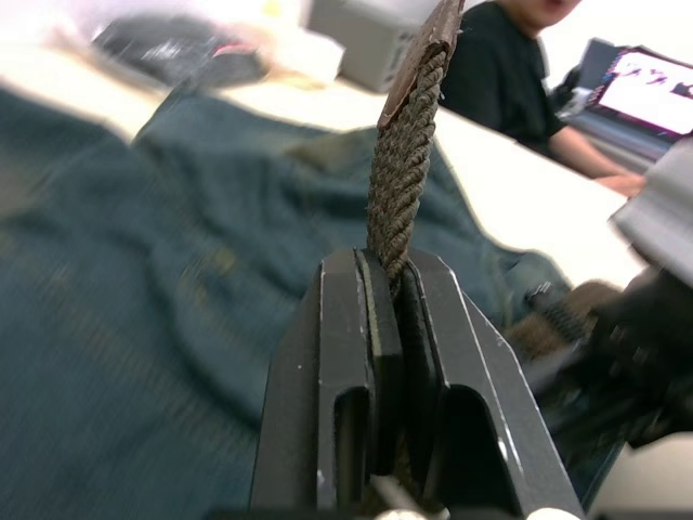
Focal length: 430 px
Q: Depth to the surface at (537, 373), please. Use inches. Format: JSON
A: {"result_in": 6.2}
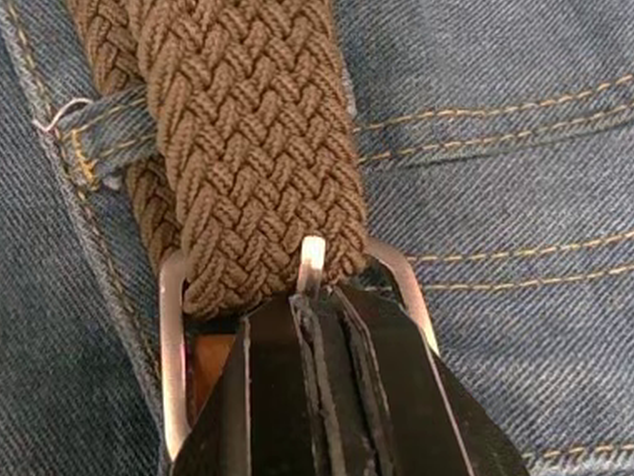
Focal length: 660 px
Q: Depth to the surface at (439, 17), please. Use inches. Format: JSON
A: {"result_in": 5.4}
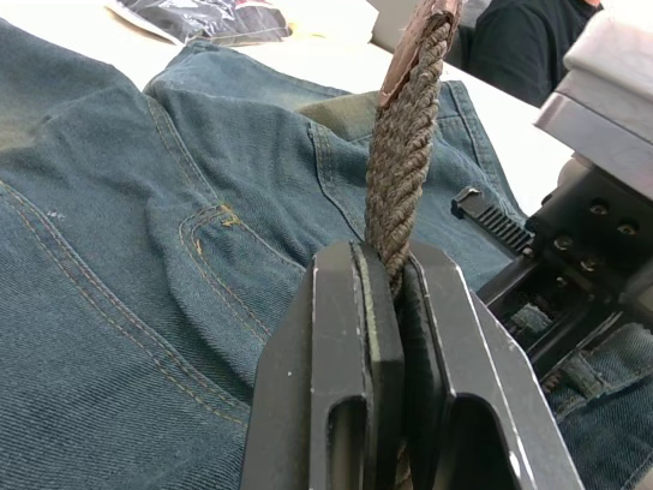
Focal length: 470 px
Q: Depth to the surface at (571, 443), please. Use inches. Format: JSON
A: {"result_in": 7.3}
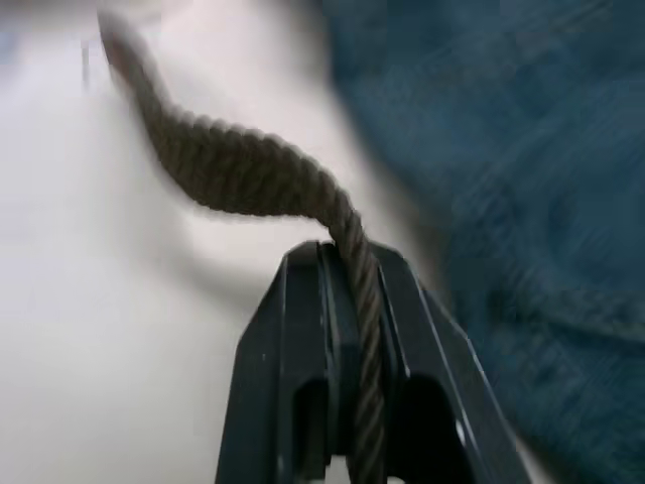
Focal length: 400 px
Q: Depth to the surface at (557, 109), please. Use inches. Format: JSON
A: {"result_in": 5.5}
